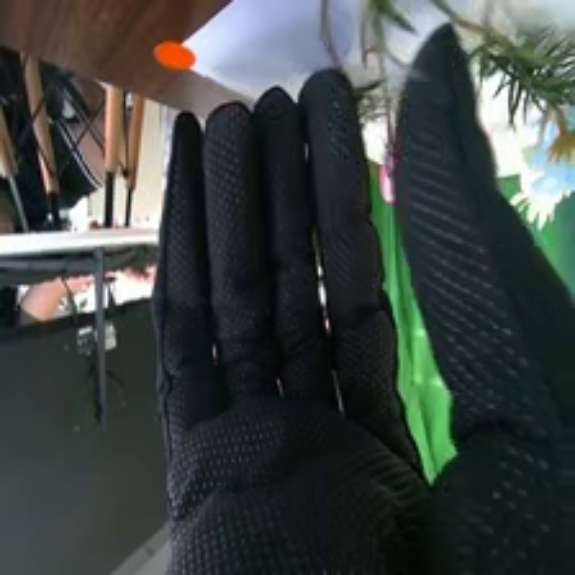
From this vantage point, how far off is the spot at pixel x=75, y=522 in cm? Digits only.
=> 58.5
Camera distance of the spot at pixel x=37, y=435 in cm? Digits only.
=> 56.0
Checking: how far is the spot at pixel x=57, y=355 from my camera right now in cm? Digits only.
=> 60.0
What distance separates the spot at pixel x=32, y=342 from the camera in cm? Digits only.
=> 56.9
